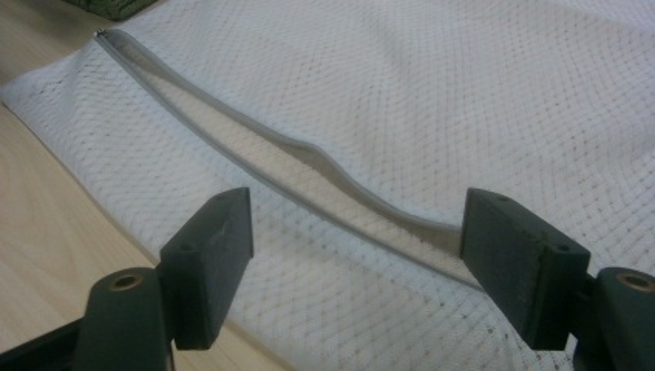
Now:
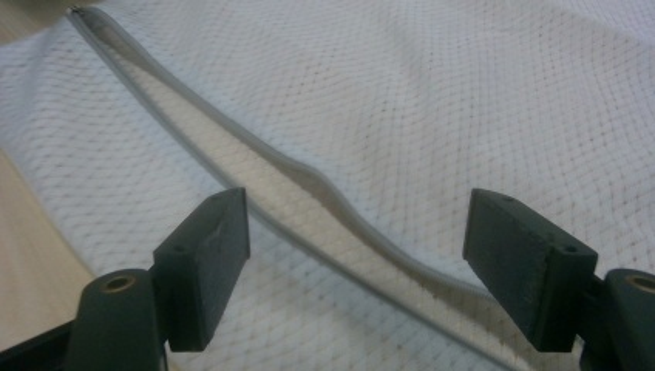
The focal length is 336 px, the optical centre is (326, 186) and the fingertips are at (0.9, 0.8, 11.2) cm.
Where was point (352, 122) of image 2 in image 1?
[344, 106]
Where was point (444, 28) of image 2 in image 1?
[421, 21]
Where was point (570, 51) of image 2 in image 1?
[536, 31]
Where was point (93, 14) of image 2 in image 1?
[115, 35]
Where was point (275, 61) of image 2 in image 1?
[274, 61]
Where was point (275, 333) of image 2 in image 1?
[287, 277]
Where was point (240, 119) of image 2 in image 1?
[246, 111]
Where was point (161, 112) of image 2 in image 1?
[179, 110]
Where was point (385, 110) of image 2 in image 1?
[371, 93]
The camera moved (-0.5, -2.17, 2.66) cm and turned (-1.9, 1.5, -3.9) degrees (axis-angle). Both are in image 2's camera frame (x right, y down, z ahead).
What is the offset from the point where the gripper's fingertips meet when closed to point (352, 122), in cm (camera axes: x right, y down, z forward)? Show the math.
In image 1: (344, 106)
Lens distortion: small
With the camera's turn undone = (344, 106) rotated by (1.9, -1.5, 3.9) degrees = (341, 95)
Disparity in y = 95 - 122 = -27 px
Pixels from centre = 95 - 186 = -91 px
Depth = (focal length × move down - pixels from centre × move ahead) / disparity = (336 × (-2.17) - (-91) × 2.66) / (-27) = (-729.12 - (-242.06)) / (-27) = -487.06 / (-27) = 18.0 cm
Right of the camera = (x - centre x) × depth / focal length = (352 - 326) × 18.0 / 336 = 1.4 cm
Down from the camera = (y - centre y) × depth / focal length = (122 - 186) × 18.0 / 336 = -3.4 cm
Offset = (right, down, depth) - fingertips = (1.4, -3.4, 18.0) - (0.9, 0.8, 11.2) = (0.5, -4.2, 6.8) cm
Is that point where the fingertips would close? no
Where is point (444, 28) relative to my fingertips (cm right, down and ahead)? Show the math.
In image 1: (421, 21)
Lens distortion: small
With the camera's turn undone = (421, 21) rotated by (1.9, -1.5, 3.9) degrees = (425, 15)
Disparity in x = 425 - 444 = -19 px
Pixels from centre = 425 - 326 = 99 px
Depth = (focal length × move right - pixels from centre × move ahead) / disparity = (336 × (-0.5) - 99 × 2.66) / (-19) = (-168 - 263.34) / (-19) = -431.34 / (-19) = 22.7 cm
Right of the camera = (x - centre x) × depth / focal length = (444 - 326) × 22.7 / 336 = 8.0 cm
Down from the camera = (y - centre y) × depth / focal length = (28 - 186) × 22.7 / 336 = -10.7 cm
Offset = (right, down, depth) - fingertips = (8.0, -10.7, 22.7) - (0.9, 0.8, 11.2) = (7.1, -11.5, 11.5) cm
Is that point where the fingertips would close? no
